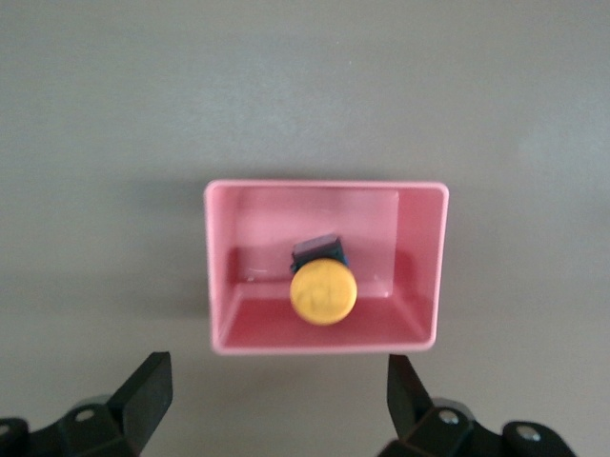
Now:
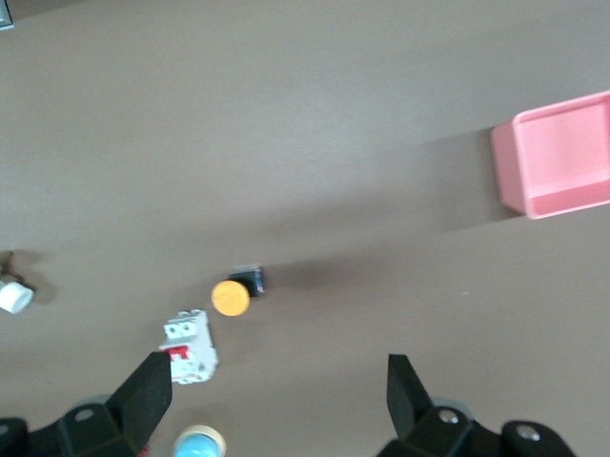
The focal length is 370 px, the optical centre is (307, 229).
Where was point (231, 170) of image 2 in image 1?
out of view
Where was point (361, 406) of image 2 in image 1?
out of view
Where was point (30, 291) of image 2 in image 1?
out of view
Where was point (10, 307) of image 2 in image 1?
out of view
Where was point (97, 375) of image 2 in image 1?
out of view
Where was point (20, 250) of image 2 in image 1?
out of view
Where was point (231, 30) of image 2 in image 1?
out of view
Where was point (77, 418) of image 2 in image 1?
on the gripper
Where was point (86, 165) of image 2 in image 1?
out of view
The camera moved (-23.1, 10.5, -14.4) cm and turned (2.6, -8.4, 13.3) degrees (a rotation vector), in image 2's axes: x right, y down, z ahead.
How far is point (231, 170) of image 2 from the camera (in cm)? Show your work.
Same point in image 1: out of view, so can't triangulate
Depth by eye ≈ 44.5 cm
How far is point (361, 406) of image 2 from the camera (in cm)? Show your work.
Same point in image 1: out of view, so can't triangulate
Depth by eye ≈ 48.1 cm
